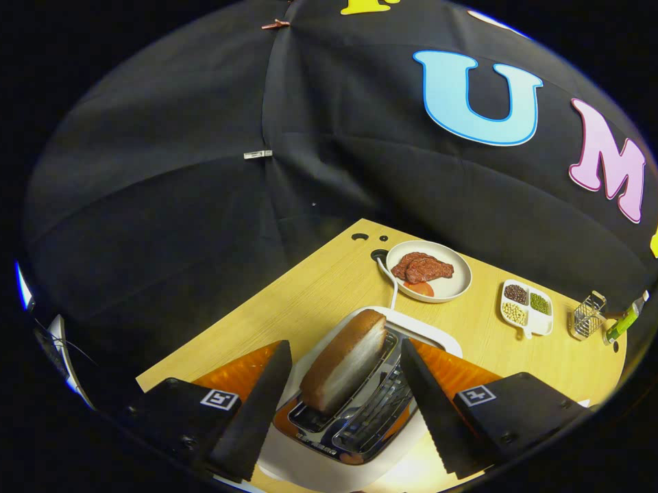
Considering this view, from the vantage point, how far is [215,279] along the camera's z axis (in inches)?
27.99

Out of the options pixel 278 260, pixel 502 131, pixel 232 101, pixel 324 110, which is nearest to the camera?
pixel 502 131

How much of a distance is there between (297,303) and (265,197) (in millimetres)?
505

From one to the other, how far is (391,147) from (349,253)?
0.37m

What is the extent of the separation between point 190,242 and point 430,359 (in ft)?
2.30

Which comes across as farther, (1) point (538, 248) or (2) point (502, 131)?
(1) point (538, 248)

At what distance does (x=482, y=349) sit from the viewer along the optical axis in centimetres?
29.7

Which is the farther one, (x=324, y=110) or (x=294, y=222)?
(x=294, y=222)

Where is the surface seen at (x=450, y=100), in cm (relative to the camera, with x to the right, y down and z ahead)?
(28.9, -42.7, 38.3)

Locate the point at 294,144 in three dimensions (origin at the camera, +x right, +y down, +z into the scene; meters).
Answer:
(-0.125, -0.402, 0.693)

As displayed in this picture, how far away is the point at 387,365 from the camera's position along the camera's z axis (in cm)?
15.4

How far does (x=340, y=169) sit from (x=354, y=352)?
27.66 inches

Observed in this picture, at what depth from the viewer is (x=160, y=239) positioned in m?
0.52

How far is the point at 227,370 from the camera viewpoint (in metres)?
0.10

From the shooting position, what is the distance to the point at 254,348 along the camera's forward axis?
12.98 inches

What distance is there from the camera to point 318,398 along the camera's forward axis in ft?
0.31

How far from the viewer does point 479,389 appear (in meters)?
0.06

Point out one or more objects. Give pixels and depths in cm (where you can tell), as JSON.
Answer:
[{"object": "pale wooden bench", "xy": [315, 288], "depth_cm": 46.4}, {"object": "brown-crusted bread slice", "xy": [345, 359], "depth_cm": 10.9}, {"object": "white-and-chrome toaster", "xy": [342, 424]}]
